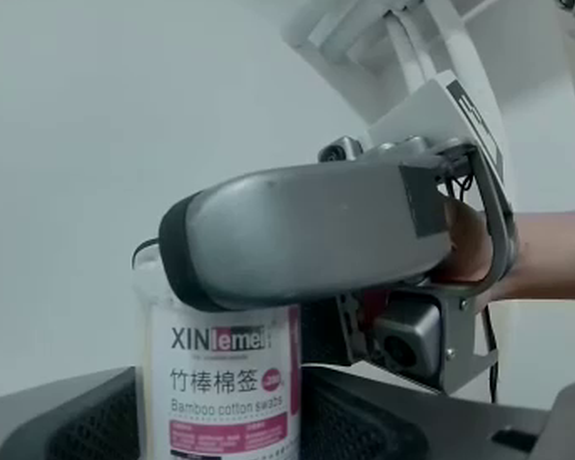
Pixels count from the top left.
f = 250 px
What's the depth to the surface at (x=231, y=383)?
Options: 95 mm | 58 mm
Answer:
58 mm
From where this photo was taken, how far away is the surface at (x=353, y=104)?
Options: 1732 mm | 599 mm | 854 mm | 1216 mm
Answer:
1216 mm
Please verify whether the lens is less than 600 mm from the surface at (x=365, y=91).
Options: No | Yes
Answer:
No
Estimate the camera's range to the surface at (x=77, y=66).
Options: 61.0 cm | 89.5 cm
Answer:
61.0 cm
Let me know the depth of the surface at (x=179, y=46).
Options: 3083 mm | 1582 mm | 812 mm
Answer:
812 mm
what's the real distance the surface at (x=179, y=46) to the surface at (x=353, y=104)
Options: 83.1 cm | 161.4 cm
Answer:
83.1 cm
